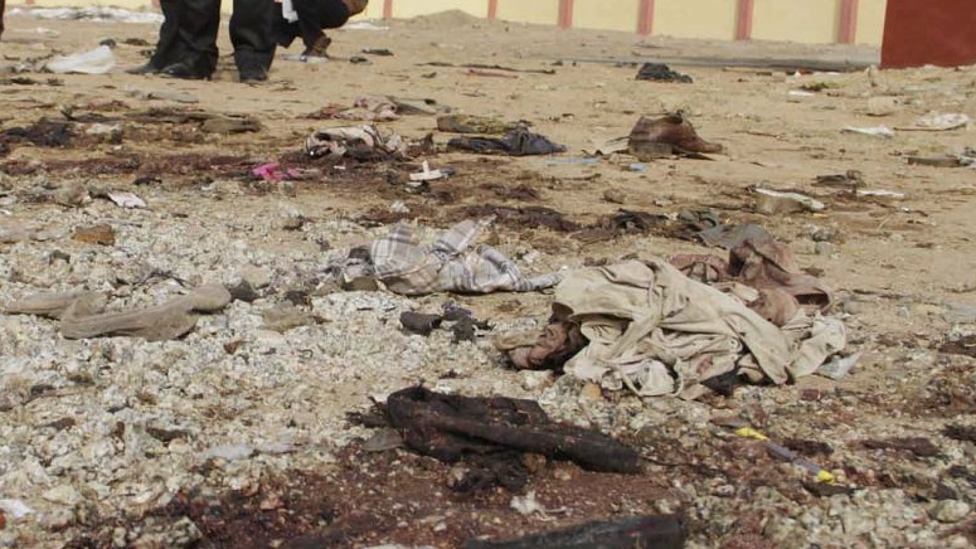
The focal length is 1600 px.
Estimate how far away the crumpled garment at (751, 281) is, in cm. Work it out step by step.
Endpoints: (703, 236), (825, 307)
Real span ≈ 34.5 cm
Span in the image = sqrt((825 - 703)^2 + (307 - 236)^2) = 141 px
Depth = focal length * real span / span in the image = 1600 * 34.5 / 141 = 391.5 cm
